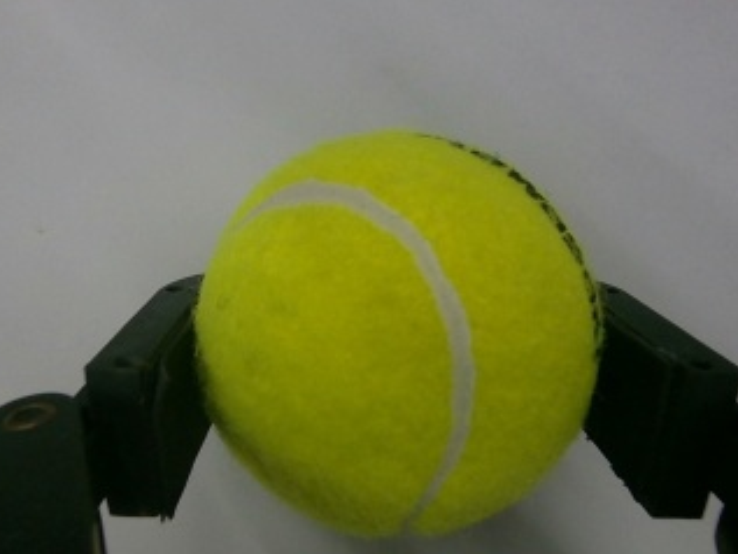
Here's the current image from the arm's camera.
Prompt: I need to know if the point at (91,117) is closer than 4 inches to the camera.
Response: No.

Prompt: Checking: how far is the point at (161,392) from my camera right now, in inches? Number only.
Response: 2.7

Prompt: Find which of the point at (75,70) and the point at (517,473) lies farther from the camera.
Response: point at (75,70)

Prompt: Depth to the point at (555,126), please. (in inches) Number only.
Response: 5.6

Prompt: Depth reading at the point at (266,469), in inches? Number only.
Response: 2.8

Prompt: Estimate the camera's range to the point at (618,247). (in inches) Number only.
Response: 5.2

